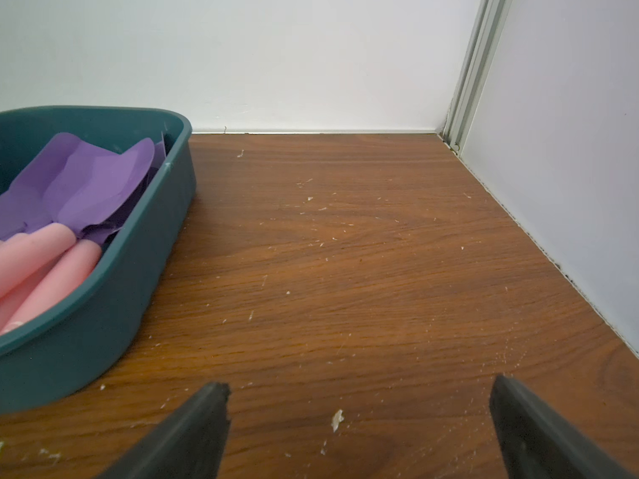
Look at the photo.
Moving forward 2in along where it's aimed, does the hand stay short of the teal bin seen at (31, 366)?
No.

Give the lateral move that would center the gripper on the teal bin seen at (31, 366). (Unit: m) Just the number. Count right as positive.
-0.152

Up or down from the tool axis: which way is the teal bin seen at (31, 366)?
down

